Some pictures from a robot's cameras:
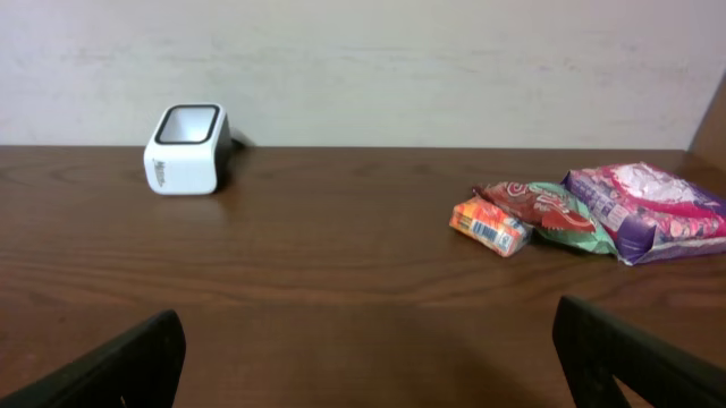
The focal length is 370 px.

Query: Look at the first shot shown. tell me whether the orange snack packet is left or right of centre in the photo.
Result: Right
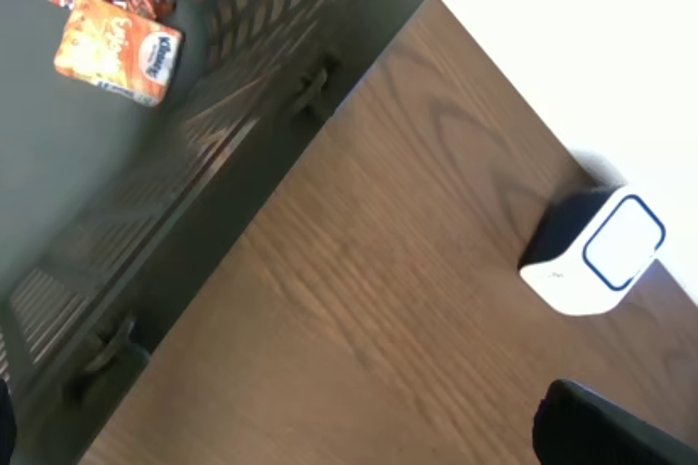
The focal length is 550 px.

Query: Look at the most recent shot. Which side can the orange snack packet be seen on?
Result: Left
